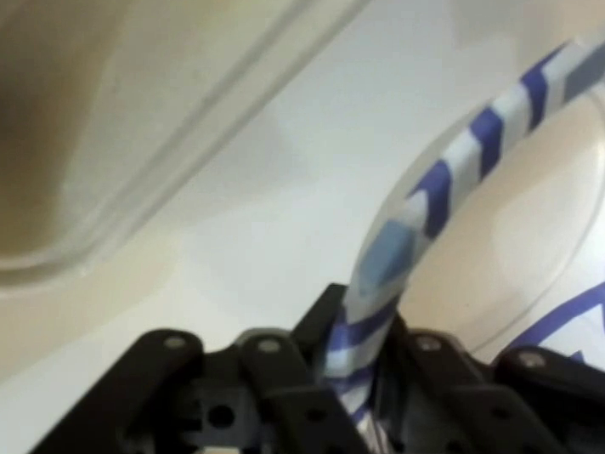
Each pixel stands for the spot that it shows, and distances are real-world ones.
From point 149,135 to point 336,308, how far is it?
0.059 meters

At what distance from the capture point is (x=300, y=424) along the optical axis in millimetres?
91

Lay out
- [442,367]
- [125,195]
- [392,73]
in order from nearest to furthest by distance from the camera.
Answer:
[442,367] < [125,195] < [392,73]

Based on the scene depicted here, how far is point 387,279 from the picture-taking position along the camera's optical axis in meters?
0.127

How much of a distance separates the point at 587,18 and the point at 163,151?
199 mm

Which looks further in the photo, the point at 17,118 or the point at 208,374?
the point at 17,118

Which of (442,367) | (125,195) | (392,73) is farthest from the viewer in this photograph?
(392,73)

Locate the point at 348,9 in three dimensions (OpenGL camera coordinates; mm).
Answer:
(10, 50, -148)

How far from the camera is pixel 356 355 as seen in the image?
0.434 feet

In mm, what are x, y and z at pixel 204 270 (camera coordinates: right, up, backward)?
(-36, -16, -223)

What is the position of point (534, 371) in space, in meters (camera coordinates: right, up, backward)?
(0.043, -0.027, -0.121)

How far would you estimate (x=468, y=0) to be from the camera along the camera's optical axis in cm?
22.8

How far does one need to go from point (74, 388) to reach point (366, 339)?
0.133 m

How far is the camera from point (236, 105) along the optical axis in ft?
0.480

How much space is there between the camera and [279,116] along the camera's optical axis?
20.8 cm

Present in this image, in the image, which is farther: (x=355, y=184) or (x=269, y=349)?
(x=355, y=184)

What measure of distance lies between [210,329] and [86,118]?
112 millimetres

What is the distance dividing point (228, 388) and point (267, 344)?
0.012 meters

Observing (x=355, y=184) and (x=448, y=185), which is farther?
(x=355, y=184)

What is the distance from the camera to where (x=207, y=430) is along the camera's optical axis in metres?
0.119

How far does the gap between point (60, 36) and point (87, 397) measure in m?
0.096

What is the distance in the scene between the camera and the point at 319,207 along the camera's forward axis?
0.783ft

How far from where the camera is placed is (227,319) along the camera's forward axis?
24.1cm
